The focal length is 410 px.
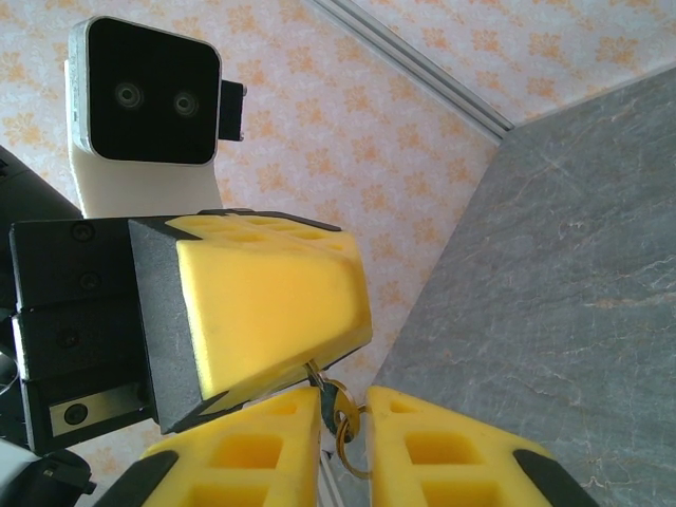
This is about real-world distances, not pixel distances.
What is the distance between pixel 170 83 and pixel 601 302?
429mm

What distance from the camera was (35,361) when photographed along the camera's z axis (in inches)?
4.40

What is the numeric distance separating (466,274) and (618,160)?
26.2cm

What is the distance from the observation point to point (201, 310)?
0.283 ft

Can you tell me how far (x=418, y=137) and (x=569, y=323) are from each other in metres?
0.494

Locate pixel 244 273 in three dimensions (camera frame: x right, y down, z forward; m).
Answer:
(-0.020, 0.005, 0.086)

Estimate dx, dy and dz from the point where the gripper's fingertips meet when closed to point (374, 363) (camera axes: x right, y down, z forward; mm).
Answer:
(61, 184, 702)

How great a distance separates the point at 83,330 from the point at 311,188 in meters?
0.659

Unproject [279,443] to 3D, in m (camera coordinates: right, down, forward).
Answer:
(-0.011, 0.033, 0.069)

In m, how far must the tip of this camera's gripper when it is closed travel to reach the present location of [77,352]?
0.081

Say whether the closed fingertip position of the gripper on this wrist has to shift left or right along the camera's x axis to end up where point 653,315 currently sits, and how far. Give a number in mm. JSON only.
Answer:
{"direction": "right", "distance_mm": 270}

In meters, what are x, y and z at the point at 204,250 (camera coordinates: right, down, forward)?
(-0.029, 0.000, 0.087)

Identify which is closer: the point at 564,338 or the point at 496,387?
the point at 564,338

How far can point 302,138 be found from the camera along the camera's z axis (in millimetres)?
757

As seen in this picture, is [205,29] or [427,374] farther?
[205,29]

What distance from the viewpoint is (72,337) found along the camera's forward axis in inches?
4.63

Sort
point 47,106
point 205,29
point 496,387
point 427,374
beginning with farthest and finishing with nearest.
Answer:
point 205,29 > point 47,106 > point 427,374 > point 496,387

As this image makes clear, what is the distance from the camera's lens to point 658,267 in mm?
373

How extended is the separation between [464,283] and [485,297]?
7.2 cm

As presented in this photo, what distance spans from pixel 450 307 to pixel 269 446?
0.611 metres

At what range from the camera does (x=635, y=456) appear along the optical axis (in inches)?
12.24

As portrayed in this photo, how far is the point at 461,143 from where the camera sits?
834mm

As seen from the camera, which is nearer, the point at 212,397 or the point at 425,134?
the point at 212,397

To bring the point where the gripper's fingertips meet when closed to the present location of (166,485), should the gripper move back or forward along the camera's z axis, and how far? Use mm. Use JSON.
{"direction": "back", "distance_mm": 36}

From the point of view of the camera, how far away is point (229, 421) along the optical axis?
74 millimetres

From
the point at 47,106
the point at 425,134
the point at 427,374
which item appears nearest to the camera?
the point at 427,374

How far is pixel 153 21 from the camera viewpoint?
688mm
